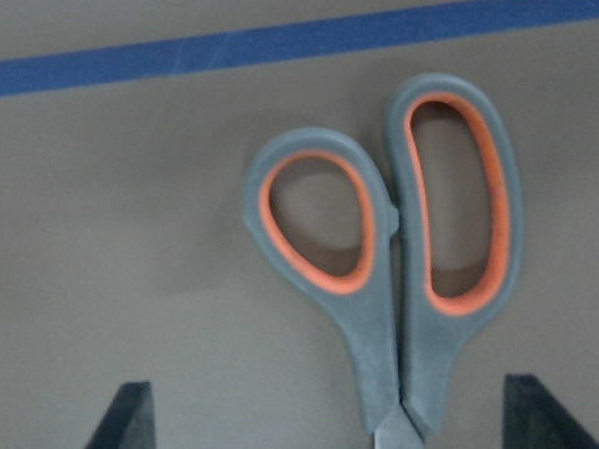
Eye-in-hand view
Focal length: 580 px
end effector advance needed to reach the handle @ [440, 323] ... 0.009 m
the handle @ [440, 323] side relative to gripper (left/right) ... Right
